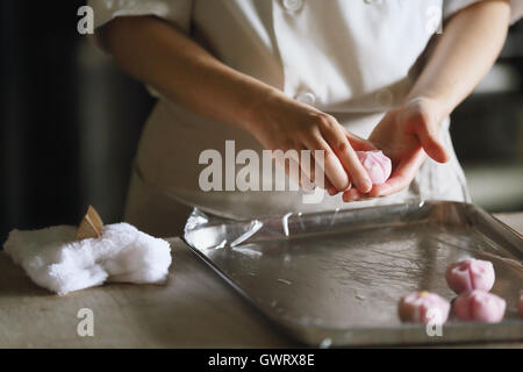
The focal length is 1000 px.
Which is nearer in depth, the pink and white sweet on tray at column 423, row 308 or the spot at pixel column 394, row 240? The pink and white sweet on tray at column 423, row 308.
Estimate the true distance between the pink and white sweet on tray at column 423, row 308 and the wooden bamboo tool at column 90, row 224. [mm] Around 332mm.
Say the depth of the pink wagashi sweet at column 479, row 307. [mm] Around 844mm.
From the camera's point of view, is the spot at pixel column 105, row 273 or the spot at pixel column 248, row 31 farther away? The spot at pixel column 248, row 31.
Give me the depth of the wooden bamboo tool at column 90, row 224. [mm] Around 958mm.
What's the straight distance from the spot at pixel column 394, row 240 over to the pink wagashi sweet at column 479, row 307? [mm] Around 241mm.
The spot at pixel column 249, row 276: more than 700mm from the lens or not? Yes.
